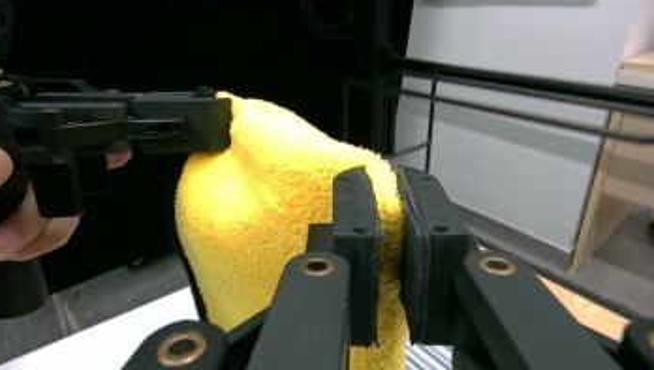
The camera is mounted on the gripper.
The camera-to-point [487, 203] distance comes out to 1.6 m.
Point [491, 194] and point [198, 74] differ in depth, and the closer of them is point [198, 74].
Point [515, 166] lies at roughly 1.5 m from the camera.
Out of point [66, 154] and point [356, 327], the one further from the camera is point [66, 154].
